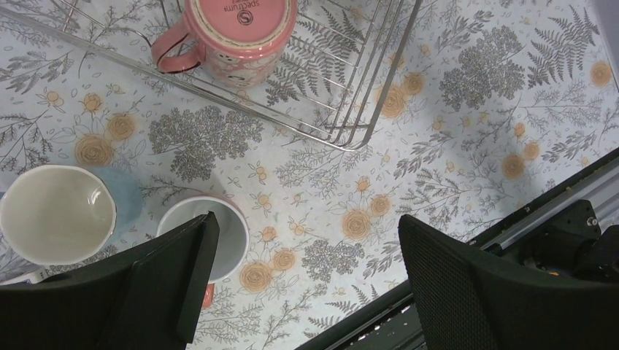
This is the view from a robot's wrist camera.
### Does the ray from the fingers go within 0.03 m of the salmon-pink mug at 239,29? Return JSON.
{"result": false}

